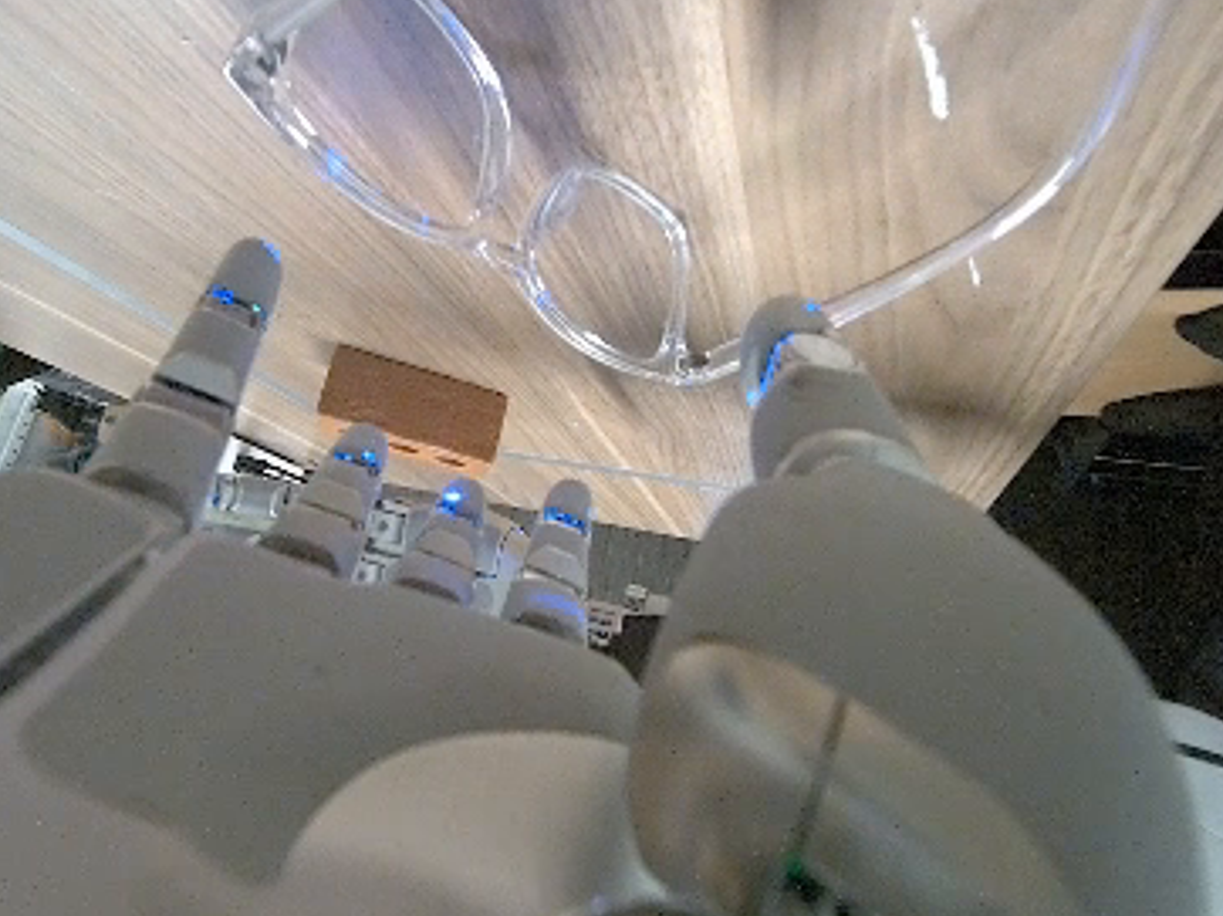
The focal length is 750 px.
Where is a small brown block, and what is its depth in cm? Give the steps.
Position in the image: (437, 414)
Edges: (326, 387), (498, 437)
Span in the image = sqrt((498 - 326)^2 + (437 - 387)^2) = 179 px
True span ≈ 9.6 cm
Depth = focal length * true span / span in the image = 750 * 9.6 / 179 = 40.2 cm
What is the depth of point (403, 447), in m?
0.42
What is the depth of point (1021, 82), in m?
0.15
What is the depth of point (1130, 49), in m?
0.14
